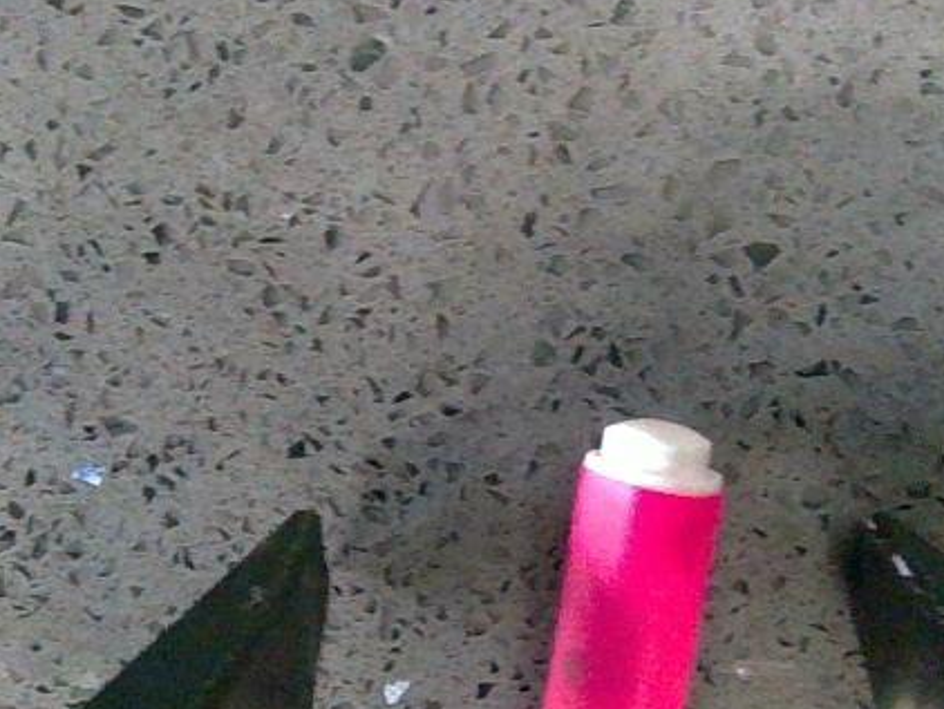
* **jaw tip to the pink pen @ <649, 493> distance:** 1.4 centimeters.
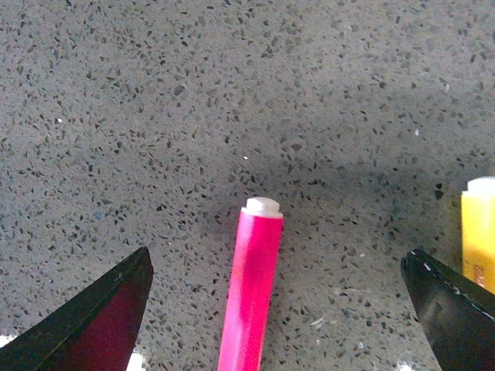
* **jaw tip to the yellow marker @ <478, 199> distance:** 7.0 centimeters.
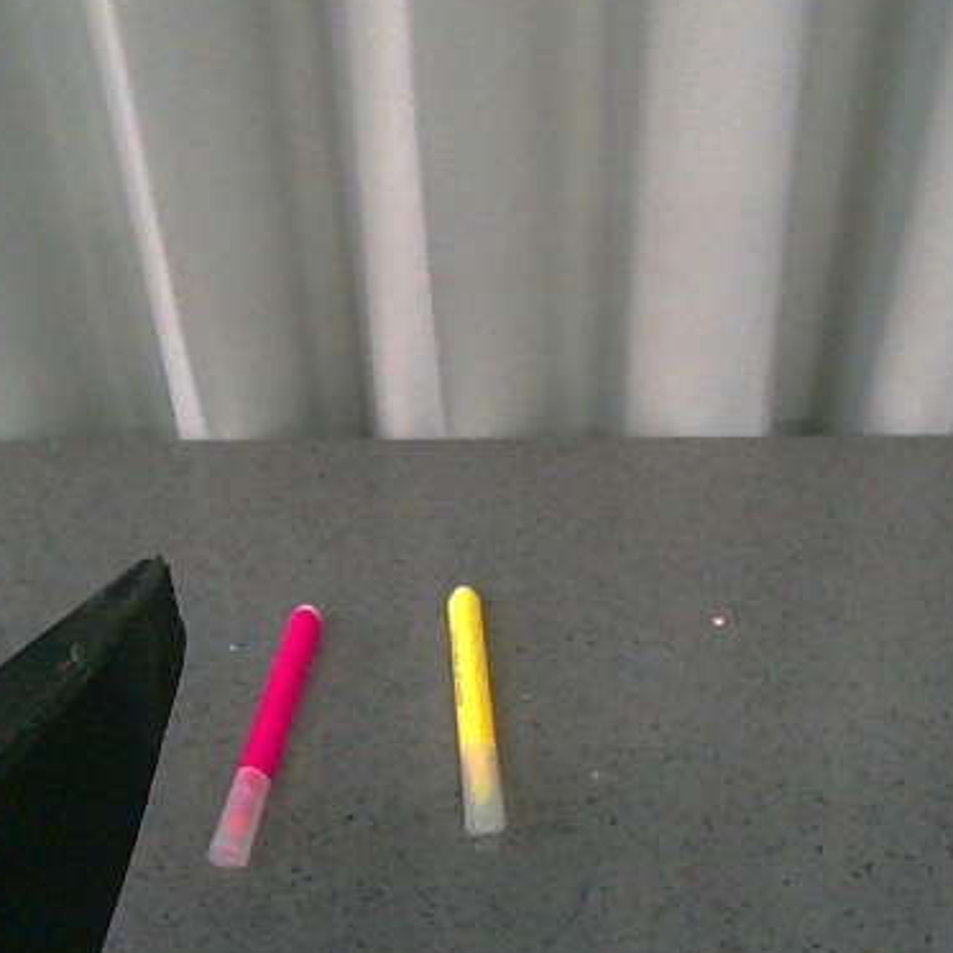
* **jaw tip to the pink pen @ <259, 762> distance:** 36.9 centimeters.
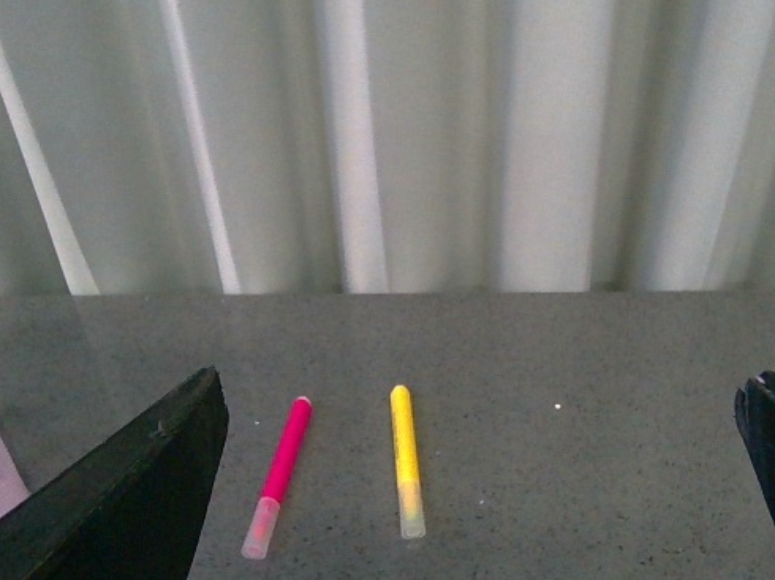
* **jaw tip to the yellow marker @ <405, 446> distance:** 37.7 centimeters.
